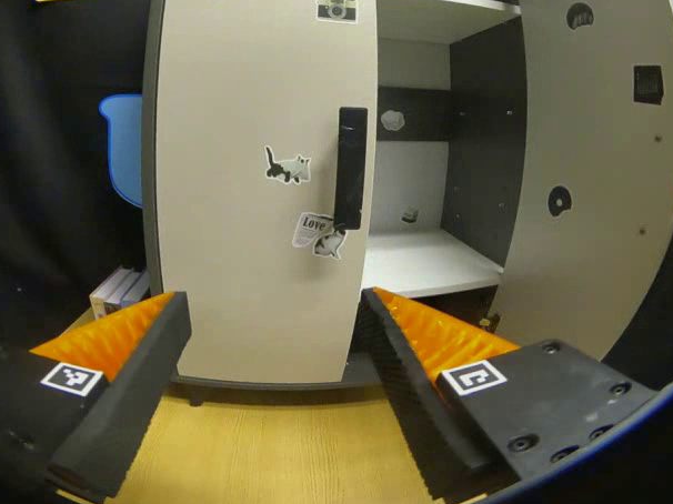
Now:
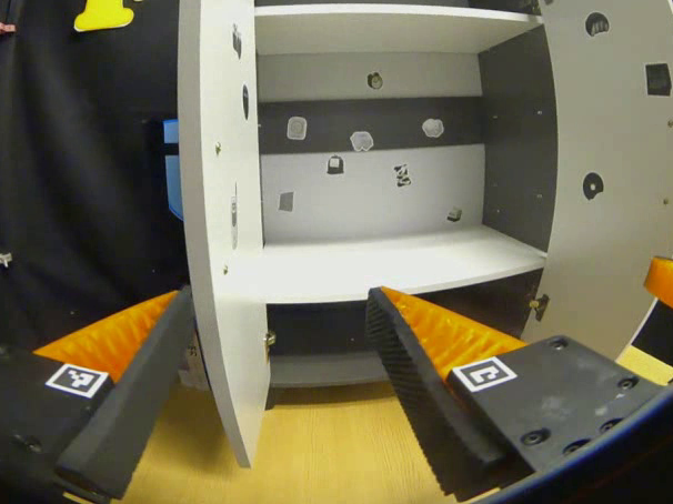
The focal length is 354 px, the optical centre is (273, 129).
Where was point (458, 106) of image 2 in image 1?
[422, 99]
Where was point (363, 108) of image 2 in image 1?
hidden
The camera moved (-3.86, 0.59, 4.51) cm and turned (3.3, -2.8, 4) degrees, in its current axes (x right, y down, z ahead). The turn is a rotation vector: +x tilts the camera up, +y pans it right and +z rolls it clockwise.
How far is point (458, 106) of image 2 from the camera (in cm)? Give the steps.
Same point in image 1: (422, 99)
Lens distortion: too large to triangulate
Depth by eye ≈ 69.6 cm
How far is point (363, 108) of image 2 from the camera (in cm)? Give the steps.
Same point in image 1: hidden, so can't triangulate
Depth by eye ≈ 70.2 cm
